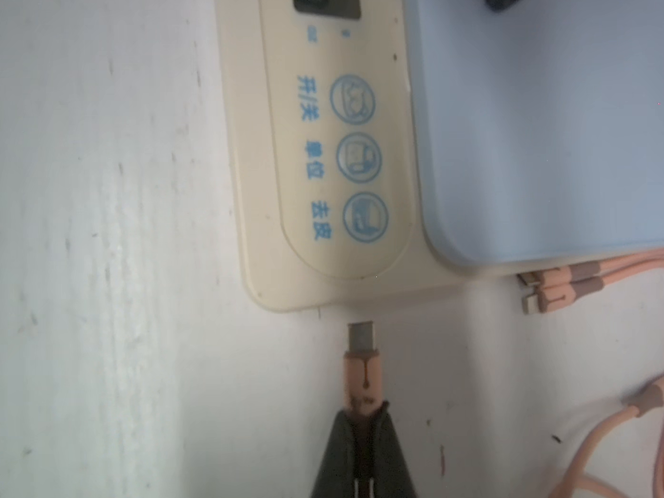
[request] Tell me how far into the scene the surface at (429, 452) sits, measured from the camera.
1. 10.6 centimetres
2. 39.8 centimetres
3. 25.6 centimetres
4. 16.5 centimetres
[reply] 1.
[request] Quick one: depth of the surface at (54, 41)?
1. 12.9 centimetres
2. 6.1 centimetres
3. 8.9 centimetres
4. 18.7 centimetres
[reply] 3.
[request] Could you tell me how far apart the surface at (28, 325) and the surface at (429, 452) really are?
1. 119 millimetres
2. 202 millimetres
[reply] 1.
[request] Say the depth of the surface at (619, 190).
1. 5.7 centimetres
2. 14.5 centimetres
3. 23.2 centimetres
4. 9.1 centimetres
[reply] 4.
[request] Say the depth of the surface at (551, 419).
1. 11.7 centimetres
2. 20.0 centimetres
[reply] 1.
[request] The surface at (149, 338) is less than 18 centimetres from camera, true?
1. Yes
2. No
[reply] 1.
